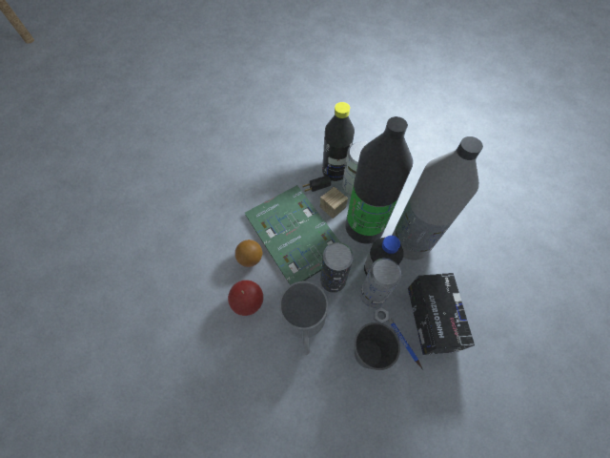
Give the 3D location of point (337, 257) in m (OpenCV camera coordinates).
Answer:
(0.057, 0.048, 0.587)

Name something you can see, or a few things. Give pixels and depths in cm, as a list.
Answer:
- book (293,234): 74.5 cm
- bottle (378,182): 54.9 cm
- pencil (404,342): 64.2 cm
- cup (376,346): 64.2 cm

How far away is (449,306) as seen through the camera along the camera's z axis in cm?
60.4

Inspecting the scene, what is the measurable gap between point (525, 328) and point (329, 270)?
410mm

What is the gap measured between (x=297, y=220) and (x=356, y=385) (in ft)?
1.151

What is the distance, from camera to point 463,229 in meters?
0.762

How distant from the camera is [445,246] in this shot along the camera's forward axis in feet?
2.436

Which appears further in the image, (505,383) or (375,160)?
(505,383)

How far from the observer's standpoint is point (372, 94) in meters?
0.963

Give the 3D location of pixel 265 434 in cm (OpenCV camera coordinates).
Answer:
(-6.7, 35.0, 58.0)

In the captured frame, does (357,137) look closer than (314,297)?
No

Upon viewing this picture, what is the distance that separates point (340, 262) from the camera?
58.2 cm

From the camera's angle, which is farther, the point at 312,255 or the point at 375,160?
the point at 312,255

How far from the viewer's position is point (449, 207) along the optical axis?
53.9 cm

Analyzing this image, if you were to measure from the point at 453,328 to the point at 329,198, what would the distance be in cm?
35.2

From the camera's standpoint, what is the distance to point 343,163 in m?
0.770

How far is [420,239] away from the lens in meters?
0.643

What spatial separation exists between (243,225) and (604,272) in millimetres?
775
